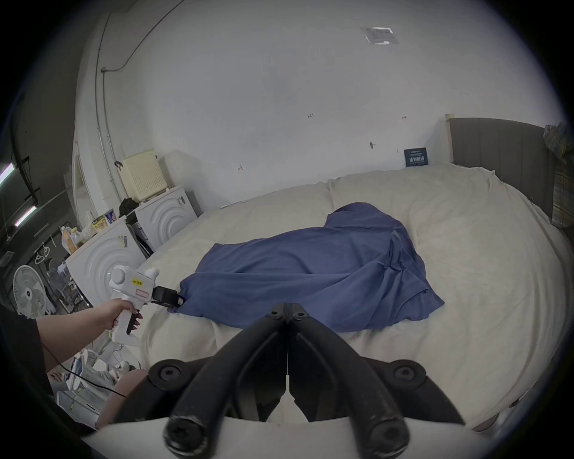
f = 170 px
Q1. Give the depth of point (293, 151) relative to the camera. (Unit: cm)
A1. 108.9cm

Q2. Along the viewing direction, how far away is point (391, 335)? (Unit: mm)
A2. 193mm

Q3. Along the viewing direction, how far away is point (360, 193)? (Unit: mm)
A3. 677mm

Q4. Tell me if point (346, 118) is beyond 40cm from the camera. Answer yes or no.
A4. yes

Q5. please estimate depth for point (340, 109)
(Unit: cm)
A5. 86.4cm

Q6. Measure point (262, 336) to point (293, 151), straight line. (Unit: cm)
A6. 118.0cm

